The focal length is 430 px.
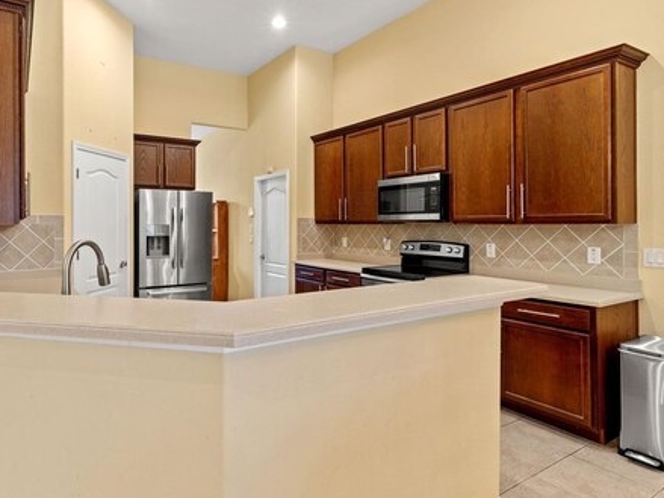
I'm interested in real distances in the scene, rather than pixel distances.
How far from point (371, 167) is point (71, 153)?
285cm

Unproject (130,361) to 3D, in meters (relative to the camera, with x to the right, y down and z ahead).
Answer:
(-0.59, 0.33, 1.19)

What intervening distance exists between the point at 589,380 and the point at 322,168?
131 inches

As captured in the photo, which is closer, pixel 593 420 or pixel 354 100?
pixel 593 420

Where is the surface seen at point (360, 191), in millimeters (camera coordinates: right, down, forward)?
(285, -627, 4658)

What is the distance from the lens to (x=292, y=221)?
525cm

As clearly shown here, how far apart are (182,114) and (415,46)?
3027 millimetres

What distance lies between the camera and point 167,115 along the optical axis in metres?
5.30

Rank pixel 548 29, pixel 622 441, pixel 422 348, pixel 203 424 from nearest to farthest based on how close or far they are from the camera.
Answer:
pixel 203 424, pixel 422 348, pixel 622 441, pixel 548 29

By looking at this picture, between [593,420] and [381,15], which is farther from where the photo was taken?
[381,15]

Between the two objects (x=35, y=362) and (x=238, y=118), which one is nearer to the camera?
(x=35, y=362)

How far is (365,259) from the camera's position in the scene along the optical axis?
504cm

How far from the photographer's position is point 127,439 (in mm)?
1214

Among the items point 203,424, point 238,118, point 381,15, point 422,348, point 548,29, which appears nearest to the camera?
point 203,424

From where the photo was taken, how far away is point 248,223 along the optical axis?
6.21m

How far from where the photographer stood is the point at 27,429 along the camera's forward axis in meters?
1.22

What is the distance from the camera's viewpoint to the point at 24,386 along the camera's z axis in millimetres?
1214

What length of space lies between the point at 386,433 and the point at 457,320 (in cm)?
52

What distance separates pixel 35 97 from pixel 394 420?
139 inches

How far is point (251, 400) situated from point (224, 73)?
18.3 ft

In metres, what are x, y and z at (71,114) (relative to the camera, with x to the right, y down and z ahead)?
(-2.18, -1.13, 3.26)

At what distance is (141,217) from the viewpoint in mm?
4427

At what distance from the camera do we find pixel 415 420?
165 cm
